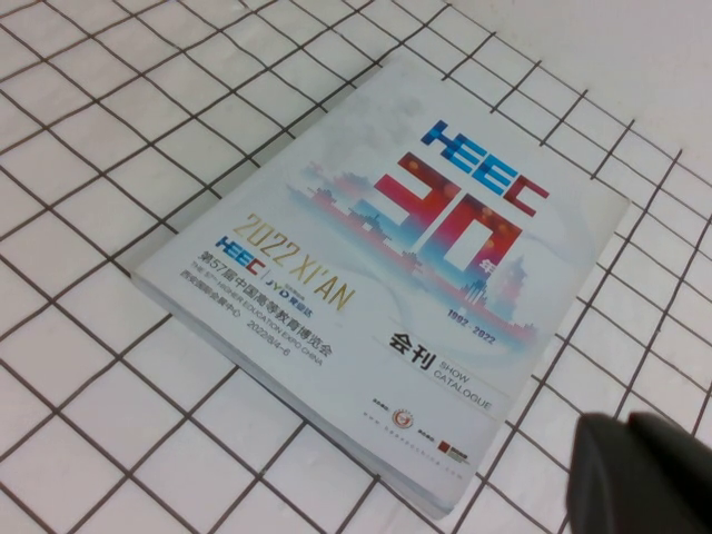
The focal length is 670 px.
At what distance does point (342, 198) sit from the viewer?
44.2 cm

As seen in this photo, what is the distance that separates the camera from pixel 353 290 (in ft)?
1.340

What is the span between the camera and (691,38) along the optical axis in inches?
20.42

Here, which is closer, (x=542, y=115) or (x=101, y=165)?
(x=101, y=165)

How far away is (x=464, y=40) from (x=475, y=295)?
26.7cm

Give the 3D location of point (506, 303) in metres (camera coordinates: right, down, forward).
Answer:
(0.098, 0.014, 0.431)

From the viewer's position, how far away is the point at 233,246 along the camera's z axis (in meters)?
0.398

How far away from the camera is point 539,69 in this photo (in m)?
0.589

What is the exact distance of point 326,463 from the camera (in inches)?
14.04

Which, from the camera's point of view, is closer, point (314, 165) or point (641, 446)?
point (641, 446)

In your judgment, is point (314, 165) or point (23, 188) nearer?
point (23, 188)

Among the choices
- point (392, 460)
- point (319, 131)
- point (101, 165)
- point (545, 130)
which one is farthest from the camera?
point (545, 130)

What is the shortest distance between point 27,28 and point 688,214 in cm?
50.6

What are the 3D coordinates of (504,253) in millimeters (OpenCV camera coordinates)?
(102, -19, 455)

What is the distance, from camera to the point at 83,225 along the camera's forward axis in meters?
0.393

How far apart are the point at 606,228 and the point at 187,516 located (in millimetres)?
340

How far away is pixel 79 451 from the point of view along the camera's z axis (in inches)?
12.96

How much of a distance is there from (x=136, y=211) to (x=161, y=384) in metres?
0.113

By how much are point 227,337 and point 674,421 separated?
0.933ft

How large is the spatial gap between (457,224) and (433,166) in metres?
0.050

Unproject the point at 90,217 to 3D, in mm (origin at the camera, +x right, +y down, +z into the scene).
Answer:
(-154, -38, 397)

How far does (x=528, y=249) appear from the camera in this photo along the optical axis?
1.519 ft

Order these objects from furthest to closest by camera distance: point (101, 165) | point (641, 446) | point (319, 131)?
1. point (319, 131)
2. point (101, 165)
3. point (641, 446)
